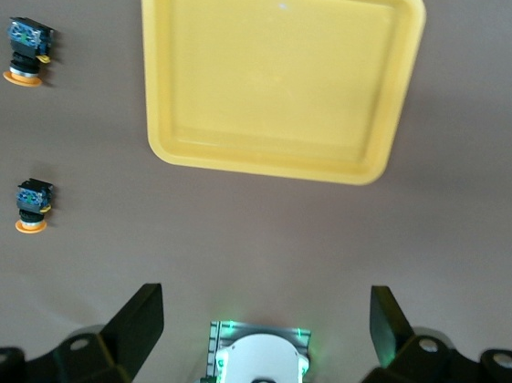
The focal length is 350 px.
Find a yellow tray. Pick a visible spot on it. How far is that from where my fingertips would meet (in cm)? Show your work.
Where the fingertips would meet: at (271, 294), depth ≈ 16.4 cm
Yellow tray: at (278, 66), depth ≈ 47.0 cm
Ahead = object depth - fingertip depth = 47.0 - 16.4 = 30.6 cm
Right of the fingertips ≈ -1.0 cm
Down from the fingertips ≈ -19.2 cm
Total distance = √(ahead² + right² + down²) = √(30.6² + (-1.0)² + (-19.2)²) = 36.1 cm
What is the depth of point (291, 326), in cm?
68.3
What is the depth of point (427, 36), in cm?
45.7
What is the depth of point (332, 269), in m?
0.623
